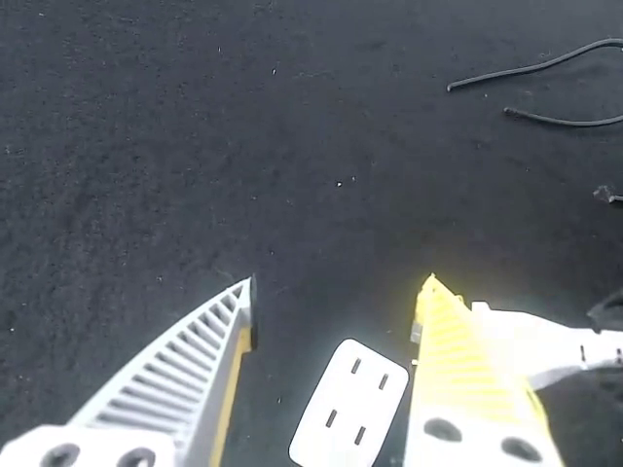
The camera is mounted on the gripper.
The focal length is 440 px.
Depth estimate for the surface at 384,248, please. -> 8.5 inches
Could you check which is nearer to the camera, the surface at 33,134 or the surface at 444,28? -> the surface at 33,134
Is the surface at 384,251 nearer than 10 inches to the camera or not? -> yep
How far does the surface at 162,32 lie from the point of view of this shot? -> 11.0 inches
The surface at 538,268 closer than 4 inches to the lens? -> nope
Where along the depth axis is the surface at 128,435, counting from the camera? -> 2.8 inches
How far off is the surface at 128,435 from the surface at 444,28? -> 12.5 inches
